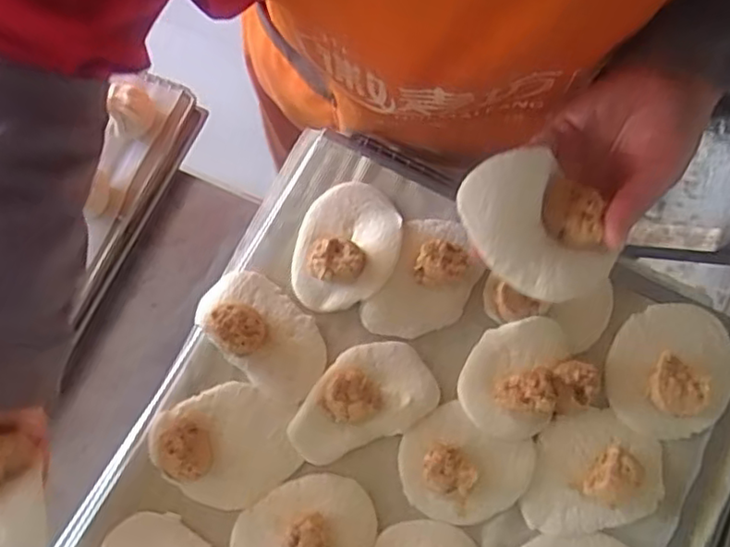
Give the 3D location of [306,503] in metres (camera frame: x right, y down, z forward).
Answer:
(-0.044, 0.172, 0.476)

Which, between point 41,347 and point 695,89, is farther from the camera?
point 41,347

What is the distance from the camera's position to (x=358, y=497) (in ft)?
1.579

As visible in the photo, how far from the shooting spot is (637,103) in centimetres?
38.6

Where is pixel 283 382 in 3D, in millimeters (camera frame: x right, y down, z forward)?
(-64, 85, 497)

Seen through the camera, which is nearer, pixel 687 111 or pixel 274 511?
pixel 687 111

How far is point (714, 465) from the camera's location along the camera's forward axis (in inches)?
18.94

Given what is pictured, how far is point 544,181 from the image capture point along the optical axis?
1.234ft

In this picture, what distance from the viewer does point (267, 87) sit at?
0.634 m

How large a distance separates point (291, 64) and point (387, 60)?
21.5 cm

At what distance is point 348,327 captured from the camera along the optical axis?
51.5 cm

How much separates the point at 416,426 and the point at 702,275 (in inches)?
48.03

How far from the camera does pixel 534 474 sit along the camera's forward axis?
0.477m

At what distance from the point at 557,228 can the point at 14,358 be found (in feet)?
1.169

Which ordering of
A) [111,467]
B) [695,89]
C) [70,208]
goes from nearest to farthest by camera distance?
[695,89] → [70,208] → [111,467]

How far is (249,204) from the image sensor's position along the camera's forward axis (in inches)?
26.83

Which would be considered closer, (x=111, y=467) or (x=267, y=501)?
(x=267, y=501)

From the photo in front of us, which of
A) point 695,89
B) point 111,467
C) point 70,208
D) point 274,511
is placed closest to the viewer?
point 695,89

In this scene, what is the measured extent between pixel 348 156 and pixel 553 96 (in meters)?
0.195

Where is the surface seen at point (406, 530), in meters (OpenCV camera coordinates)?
(0.030, 0.190, 0.471)

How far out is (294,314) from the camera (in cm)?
51.0

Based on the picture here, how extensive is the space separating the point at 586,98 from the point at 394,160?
20.0 cm

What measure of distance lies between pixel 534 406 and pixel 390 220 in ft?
0.604
